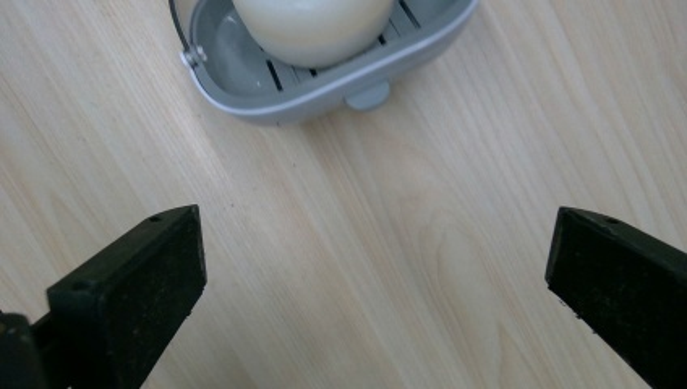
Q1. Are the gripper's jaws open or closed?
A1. Wide open

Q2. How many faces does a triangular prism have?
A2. A triangular prism has five faces.

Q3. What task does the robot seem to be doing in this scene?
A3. It seems to be putting a rounded white object into a grey container or taking it out.

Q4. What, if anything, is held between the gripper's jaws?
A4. Nothing

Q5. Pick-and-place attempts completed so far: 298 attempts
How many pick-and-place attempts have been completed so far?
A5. 298 pick-and-place attempts have been completed so far.

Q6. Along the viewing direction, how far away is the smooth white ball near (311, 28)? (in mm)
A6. 135 mm

